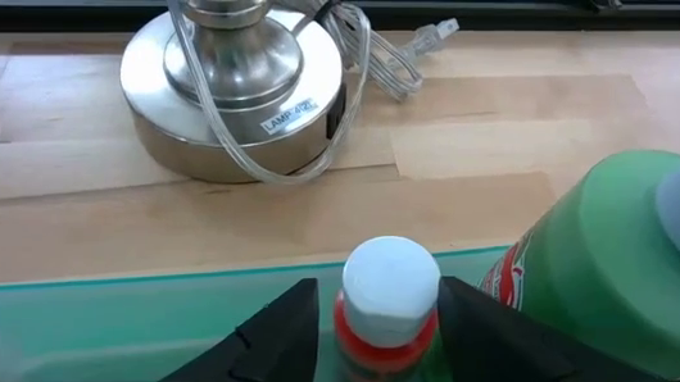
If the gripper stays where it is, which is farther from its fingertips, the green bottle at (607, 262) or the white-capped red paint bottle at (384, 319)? the green bottle
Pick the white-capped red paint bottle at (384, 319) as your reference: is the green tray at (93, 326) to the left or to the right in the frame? left
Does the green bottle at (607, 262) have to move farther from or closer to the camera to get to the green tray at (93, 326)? farther
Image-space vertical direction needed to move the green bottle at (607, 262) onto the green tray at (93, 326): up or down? down
